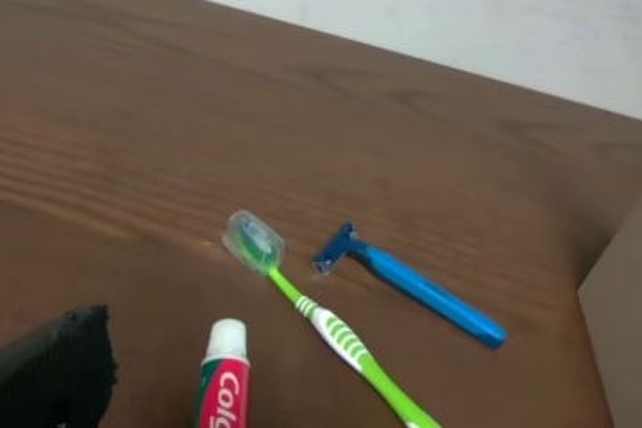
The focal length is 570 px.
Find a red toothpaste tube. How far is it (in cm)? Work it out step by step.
Position in the image: (224, 366)
Opposite edges: (201, 378), (249, 384)
Span in pixels = √((249 − 201)² + (384 − 378)²) = 48 px
Real span ≈ 2.0 cm
Distance from the camera = focal length × real span / span in pixels = 570 × 2.0 / 48 = 23.8 cm
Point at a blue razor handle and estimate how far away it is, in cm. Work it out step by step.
Position in the image: (445, 304)
Opposite edges: (354, 246), (501, 340)
Span in pixels = √((501 − 354)² + (340 − 246)²) = 174 px
Real span ≈ 9.8 cm
Distance from the camera = focal length × real span / span in pixels = 570 × 9.8 / 174 = 32.1 cm
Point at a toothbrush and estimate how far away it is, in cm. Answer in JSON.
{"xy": [252, 241], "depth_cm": 31.5}
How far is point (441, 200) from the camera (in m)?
0.420
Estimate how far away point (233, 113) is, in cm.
44.2
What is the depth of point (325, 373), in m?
0.274
